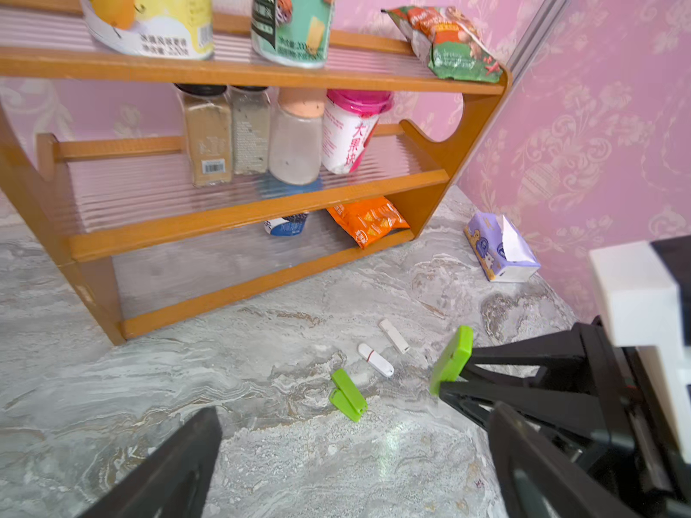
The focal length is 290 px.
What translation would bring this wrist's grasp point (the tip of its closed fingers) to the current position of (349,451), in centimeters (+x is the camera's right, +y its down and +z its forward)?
(0.2, 16.3, 24.8)

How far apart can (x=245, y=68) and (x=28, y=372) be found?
0.365m

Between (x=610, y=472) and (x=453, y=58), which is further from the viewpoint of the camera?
(x=453, y=58)

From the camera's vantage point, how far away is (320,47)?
9.19 inches

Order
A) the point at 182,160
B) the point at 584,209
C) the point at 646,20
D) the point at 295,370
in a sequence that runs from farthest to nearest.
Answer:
1. the point at 584,209
2. the point at 646,20
3. the point at 295,370
4. the point at 182,160

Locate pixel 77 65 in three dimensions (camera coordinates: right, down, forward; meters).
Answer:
(-0.146, -0.099, 0.162)

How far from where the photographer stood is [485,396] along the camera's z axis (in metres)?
0.167

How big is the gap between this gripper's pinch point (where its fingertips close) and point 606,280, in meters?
0.110

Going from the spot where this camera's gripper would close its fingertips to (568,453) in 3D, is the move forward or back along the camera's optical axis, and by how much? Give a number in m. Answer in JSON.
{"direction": "forward", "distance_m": 0.048}

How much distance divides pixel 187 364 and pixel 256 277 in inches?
5.29

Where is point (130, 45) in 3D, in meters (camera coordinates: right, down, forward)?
(-0.130, -0.122, 0.179)

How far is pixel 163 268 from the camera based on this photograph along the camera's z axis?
1.371 ft

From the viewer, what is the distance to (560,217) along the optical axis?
64.1cm

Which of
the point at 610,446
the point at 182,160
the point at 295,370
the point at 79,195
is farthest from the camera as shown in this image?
the point at 295,370

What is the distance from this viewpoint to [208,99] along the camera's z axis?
0.261m

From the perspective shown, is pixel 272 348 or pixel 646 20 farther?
pixel 646 20

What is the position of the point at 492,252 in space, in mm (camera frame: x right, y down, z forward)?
(294, -12, 569)

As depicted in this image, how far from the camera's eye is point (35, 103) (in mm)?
335

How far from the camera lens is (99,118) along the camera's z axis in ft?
1.214

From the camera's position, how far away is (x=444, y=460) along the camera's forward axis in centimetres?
36.5

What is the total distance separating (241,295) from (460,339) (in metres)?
0.313

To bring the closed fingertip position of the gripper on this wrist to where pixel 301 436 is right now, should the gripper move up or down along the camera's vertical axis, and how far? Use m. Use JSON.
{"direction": "down", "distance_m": 0.144}

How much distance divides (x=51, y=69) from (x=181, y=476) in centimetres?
20.3

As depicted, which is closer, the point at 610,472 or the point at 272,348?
the point at 610,472

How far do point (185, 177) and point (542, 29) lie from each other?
2.383 ft

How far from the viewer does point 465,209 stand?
719 millimetres

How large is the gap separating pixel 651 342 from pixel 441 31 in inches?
13.08
